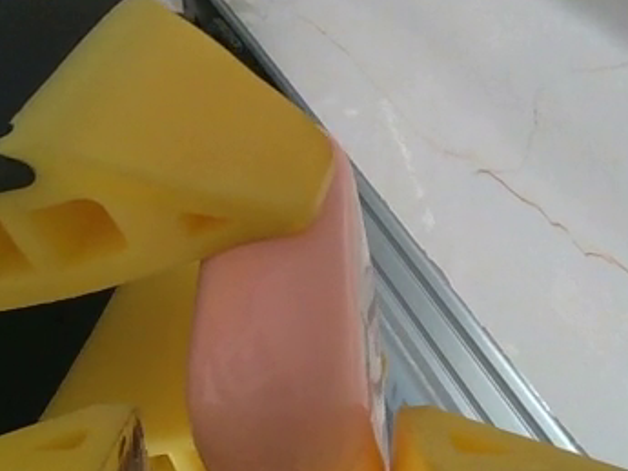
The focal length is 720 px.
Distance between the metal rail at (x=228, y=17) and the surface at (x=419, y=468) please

about 0.427 meters

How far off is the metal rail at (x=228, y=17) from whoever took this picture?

about 0.467 meters

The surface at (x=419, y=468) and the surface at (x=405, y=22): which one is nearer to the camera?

the surface at (x=419, y=468)

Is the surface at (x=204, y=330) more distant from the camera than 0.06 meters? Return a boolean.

true

